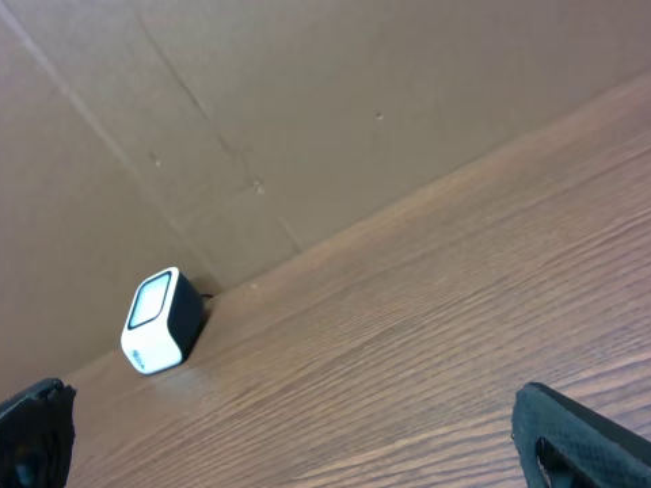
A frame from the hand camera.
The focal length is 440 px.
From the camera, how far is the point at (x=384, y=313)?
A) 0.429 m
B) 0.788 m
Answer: A
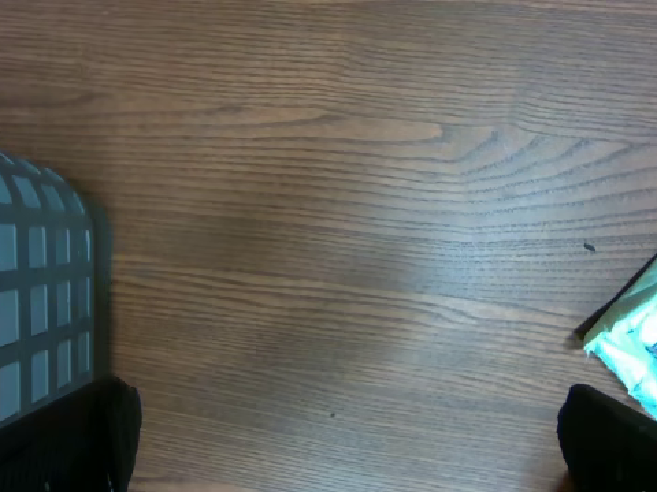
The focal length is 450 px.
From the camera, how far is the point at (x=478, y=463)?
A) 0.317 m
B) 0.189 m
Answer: A
